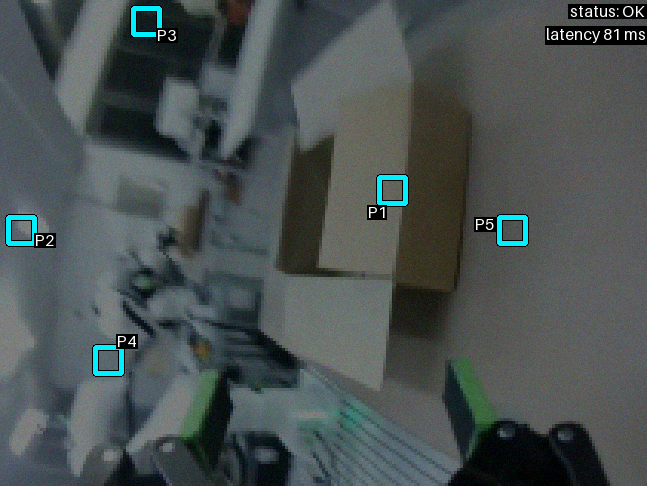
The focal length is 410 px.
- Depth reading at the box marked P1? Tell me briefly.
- Looking through the camera, the box marked P1 is about 0.47 m away.
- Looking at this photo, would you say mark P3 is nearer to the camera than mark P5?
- no
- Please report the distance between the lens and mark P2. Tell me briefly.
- Mark P2 lies at roughly 3.20 m from the camera.
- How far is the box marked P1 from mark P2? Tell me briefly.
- From the box marked P1 to mark P2 it is 4.05 m.
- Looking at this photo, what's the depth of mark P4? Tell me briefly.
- Mark P4 lies at roughly 4.80 m from the camera.
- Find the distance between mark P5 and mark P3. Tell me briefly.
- The estimated distance from mark P3 to mark P5 is 5.90 m.
